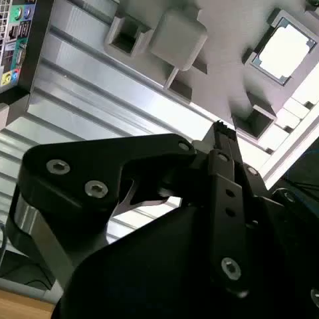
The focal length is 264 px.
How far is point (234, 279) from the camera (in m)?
0.063
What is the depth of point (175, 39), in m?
0.157
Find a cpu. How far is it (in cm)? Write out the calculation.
Pixel: (285, 50)
Endpoints: (267, 41), (300, 63)
Size in pixels = sqrt((300 - 267)**2 + (63 - 41)**2) = 40 px
Real size ~ 4.4 cm
Depth = focal length * real size / size in pixels = 264 * 4.4 / 40 = 29.0 cm
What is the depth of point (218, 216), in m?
0.081
